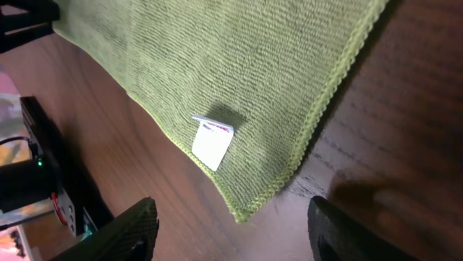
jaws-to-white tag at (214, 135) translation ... 1cm left / 1cm up / 4cm forward
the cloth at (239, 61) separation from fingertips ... 7cm
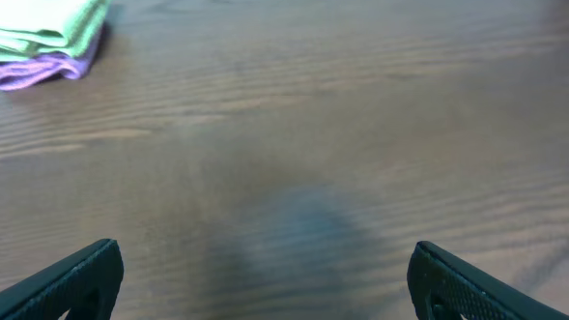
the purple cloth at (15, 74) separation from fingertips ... 38cm
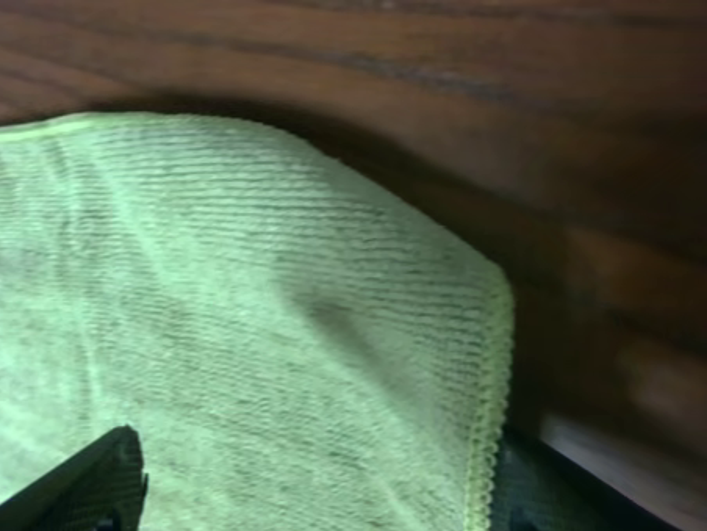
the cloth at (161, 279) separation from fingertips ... 8cm
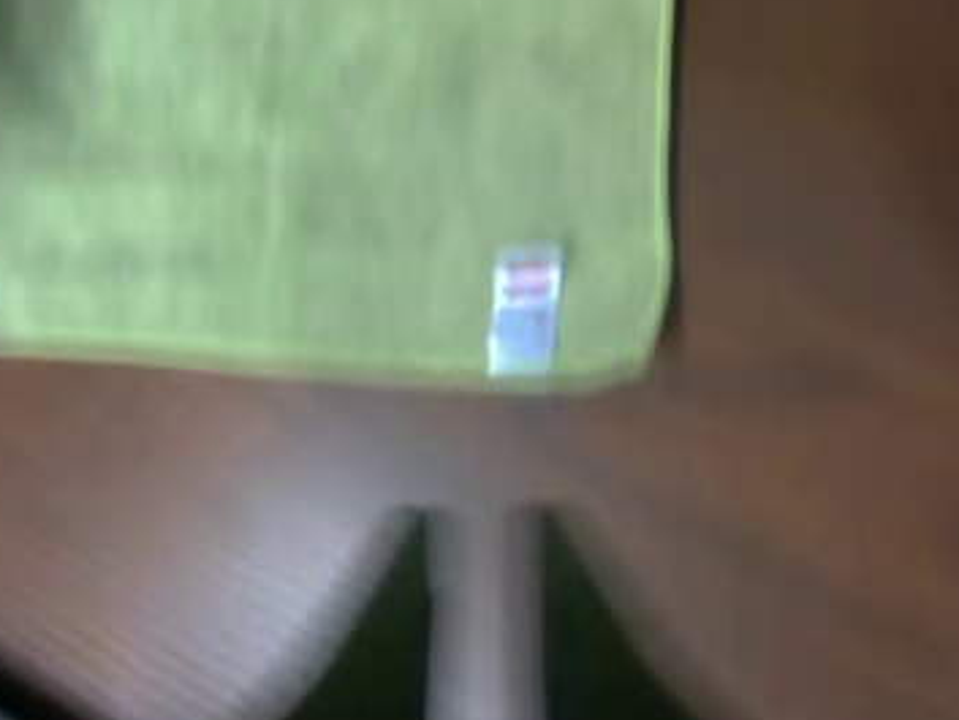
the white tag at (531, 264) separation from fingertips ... 21cm
